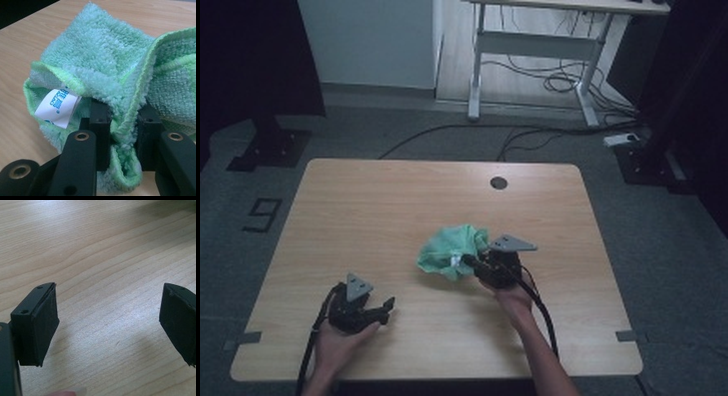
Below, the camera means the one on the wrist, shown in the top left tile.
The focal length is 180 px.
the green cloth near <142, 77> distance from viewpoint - 8.5 centimeters
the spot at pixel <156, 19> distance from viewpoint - 34.2 centimeters
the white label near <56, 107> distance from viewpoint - 10.2 centimeters
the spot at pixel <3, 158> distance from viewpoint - 18.6 centimeters
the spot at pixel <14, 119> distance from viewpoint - 22.2 centimeters
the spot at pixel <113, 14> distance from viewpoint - 39.3 centimeters
